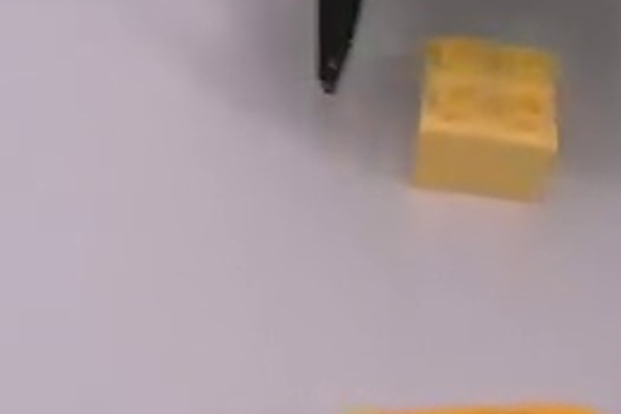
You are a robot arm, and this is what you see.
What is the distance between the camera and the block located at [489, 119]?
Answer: Its depth is about 8.4 inches.
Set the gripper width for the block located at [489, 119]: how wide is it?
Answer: Just about 1.3 inches.
